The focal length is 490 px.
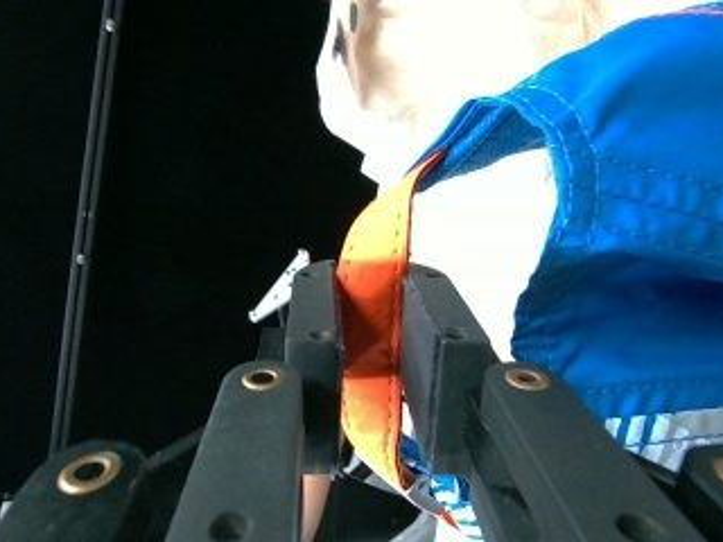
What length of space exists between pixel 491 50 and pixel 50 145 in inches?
44.09

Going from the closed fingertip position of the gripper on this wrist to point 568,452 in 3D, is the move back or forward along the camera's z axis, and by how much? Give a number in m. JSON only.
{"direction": "back", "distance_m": 0.055}

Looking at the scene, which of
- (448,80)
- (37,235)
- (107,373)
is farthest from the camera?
(107,373)

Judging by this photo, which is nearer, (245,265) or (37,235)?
(37,235)

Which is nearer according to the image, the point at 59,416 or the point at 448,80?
the point at 448,80

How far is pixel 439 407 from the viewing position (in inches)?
3.18

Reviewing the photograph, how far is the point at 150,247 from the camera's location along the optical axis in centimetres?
117.7

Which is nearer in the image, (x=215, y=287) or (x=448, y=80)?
(x=448, y=80)

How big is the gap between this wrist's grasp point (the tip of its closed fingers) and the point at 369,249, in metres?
0.014

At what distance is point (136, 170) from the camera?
3.728ft

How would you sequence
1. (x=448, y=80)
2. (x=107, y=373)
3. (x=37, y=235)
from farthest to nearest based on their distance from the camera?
1. (x=107, y=373)
2. (x=37, y=235)
3. (x=448, y=80)

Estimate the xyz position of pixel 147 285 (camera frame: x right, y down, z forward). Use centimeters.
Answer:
(-53.4, 3.7, 118.9)

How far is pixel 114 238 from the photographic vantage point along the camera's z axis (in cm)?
113.7

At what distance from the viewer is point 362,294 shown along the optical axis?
11.8 centimetres

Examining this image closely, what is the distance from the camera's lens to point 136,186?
114.1cm

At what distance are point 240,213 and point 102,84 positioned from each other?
43.2 cm

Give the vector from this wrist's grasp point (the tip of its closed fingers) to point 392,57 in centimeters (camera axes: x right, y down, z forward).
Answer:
(1.5, -11.9, 14.8)

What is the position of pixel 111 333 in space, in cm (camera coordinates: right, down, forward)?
(-61.8, 15.4, 116.9)

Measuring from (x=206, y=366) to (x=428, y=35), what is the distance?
118.8 cm

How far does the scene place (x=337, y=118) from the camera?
26.6 cm

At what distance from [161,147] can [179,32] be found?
27.4 cm

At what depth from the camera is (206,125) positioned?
1193 millimetres

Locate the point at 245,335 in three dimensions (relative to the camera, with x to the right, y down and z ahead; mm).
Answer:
(-318, 175, 1318)

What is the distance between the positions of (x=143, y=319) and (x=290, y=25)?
2.751ft

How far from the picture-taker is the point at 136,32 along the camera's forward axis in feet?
3.572

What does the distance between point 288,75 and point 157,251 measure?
22.21 inches

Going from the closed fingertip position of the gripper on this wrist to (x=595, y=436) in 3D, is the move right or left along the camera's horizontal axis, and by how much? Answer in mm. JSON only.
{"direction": "right", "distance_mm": 28}
